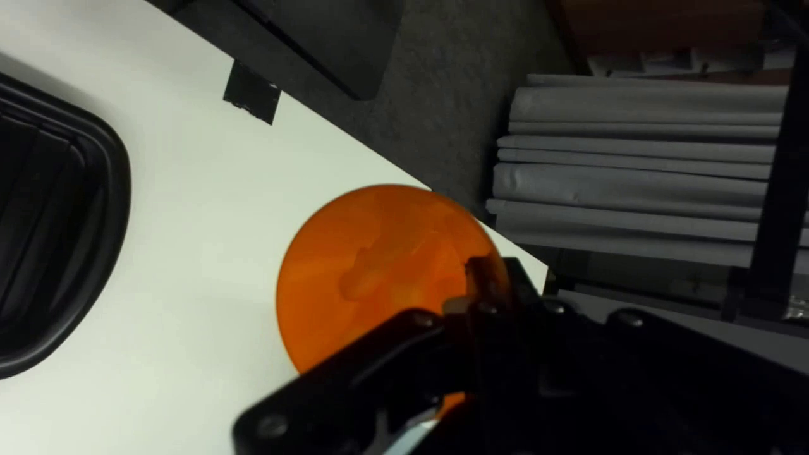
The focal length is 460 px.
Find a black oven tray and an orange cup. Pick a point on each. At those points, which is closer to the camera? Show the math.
Black oven tray: pixel (120, 170), depth ≈ 28.6 cm
Orange cup: pixel (385, 247), depth ≈ 18.3 cm
Compare the depths: 18.3 < 28.6
Answer: orange cup
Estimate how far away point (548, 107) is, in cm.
236.9
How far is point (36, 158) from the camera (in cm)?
27.2
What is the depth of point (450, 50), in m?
1.989
